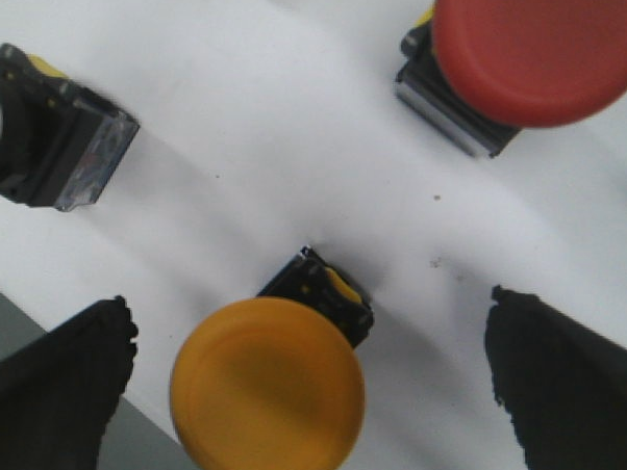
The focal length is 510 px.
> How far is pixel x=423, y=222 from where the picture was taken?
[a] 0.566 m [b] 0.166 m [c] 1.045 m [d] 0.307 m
b
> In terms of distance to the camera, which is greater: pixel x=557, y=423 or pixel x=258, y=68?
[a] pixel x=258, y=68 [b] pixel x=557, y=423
a
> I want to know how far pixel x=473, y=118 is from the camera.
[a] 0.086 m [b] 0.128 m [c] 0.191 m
b
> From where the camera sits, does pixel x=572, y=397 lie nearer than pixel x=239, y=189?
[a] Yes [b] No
a
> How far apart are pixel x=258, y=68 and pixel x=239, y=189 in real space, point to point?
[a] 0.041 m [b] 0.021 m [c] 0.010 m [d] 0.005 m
a
